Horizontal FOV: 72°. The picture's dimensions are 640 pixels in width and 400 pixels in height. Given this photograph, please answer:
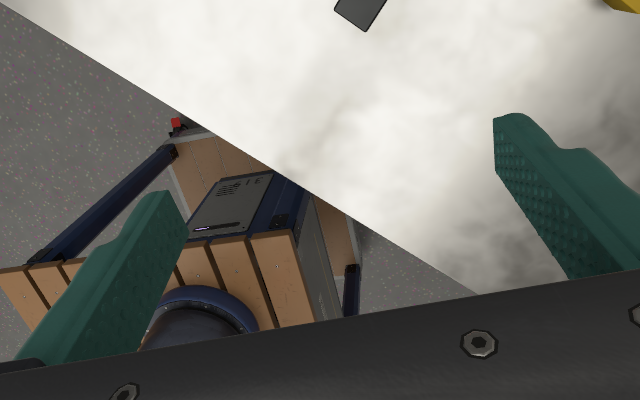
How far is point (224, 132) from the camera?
21.70 inches

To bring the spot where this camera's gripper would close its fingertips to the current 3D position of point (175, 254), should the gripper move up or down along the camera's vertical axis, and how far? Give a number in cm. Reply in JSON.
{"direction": "down", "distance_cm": 2.5}

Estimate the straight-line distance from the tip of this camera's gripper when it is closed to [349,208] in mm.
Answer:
433

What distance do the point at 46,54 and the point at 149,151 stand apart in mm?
442

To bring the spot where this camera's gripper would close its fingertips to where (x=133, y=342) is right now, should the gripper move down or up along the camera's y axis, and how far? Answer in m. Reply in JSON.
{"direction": "down", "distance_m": 0.045}

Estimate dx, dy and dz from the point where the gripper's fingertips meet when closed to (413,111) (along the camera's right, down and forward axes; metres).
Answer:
(0.106, -0.096, 0.361)

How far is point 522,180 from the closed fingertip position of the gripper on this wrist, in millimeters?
61

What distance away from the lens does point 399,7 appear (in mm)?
463

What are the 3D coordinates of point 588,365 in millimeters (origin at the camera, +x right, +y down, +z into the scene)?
(31, 19, 51)

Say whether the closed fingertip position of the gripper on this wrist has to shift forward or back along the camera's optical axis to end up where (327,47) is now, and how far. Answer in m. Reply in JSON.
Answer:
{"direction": "forward", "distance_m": 0.337}

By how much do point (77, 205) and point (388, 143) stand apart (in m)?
1.592

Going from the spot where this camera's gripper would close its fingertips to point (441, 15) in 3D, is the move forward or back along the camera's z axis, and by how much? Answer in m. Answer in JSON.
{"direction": "forward", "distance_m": 0.310}

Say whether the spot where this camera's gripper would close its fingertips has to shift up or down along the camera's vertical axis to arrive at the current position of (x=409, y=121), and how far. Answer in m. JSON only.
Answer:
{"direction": "up", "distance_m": 0.085}

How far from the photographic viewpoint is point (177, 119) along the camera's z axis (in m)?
1.470

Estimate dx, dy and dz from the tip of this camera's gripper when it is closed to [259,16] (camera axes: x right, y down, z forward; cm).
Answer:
(-6.9, -19.4, 33.0)

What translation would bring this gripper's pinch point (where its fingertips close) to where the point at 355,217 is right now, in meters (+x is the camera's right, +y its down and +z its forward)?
(0.044, 0.030, 0.436)

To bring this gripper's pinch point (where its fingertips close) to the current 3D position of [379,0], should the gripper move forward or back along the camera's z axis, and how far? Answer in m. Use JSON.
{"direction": "forward", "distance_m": 0.164}

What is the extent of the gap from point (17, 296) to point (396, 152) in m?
0.747

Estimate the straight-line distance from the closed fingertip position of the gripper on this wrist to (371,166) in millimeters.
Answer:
405

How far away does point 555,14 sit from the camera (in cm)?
45.1
